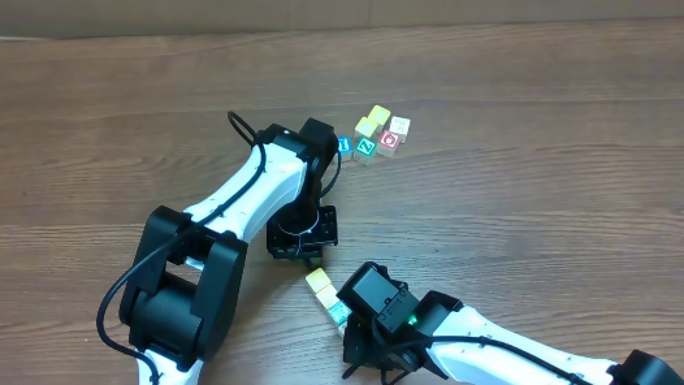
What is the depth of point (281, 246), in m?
0.83
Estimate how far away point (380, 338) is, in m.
0.73
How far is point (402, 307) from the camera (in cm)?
67.7
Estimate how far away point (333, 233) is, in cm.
82.4
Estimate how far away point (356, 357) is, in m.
0.77
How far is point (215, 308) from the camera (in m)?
0.52
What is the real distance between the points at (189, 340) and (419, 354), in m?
0.24
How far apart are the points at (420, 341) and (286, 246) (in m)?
0.28
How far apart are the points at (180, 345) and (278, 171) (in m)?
0.21
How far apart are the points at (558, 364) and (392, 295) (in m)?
0.22
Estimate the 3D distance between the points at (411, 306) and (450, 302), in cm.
7.1
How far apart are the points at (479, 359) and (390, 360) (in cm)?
20.9
